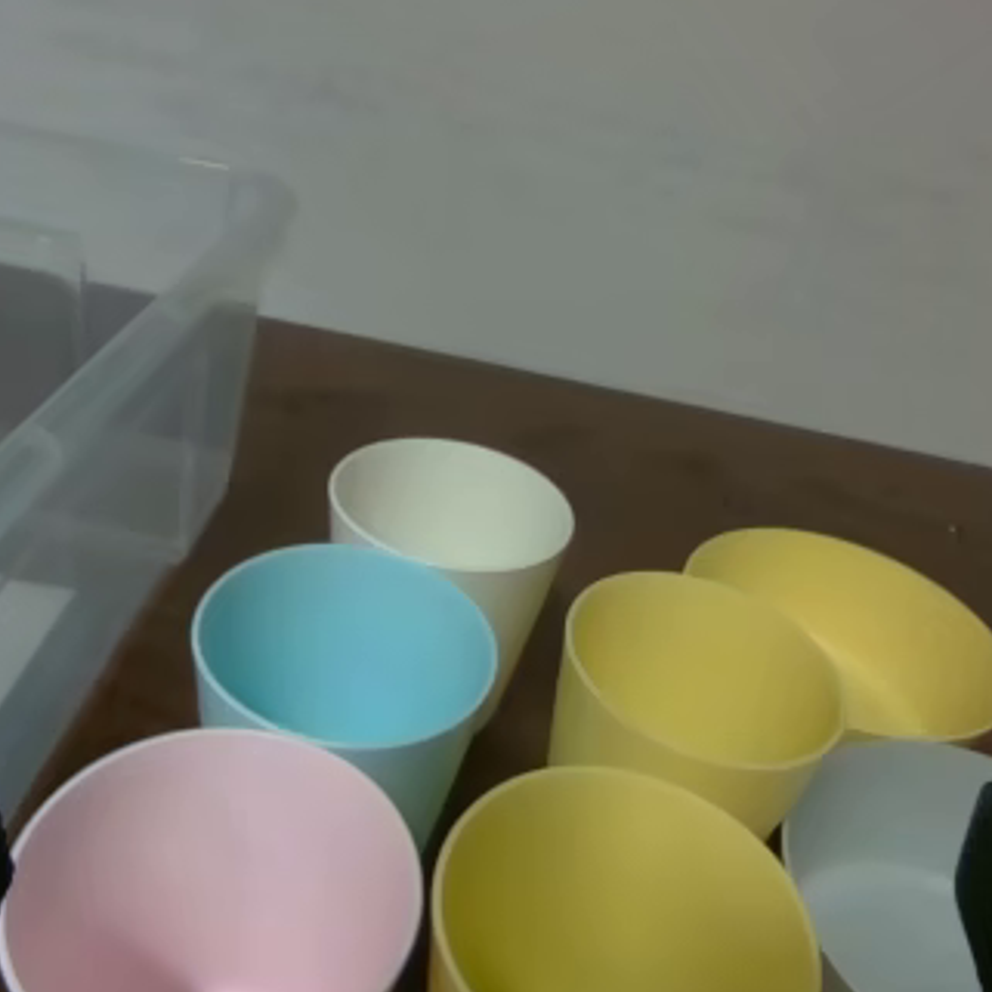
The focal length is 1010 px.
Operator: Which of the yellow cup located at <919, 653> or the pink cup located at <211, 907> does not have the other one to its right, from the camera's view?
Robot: the yellow cup
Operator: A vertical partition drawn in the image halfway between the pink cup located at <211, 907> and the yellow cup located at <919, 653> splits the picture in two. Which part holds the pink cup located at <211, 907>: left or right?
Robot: left
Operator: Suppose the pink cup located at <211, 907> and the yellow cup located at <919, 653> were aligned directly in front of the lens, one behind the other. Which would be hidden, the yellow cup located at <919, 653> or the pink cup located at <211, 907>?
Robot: the yellow cup
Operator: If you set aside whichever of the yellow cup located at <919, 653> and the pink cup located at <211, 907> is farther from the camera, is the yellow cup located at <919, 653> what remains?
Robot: no
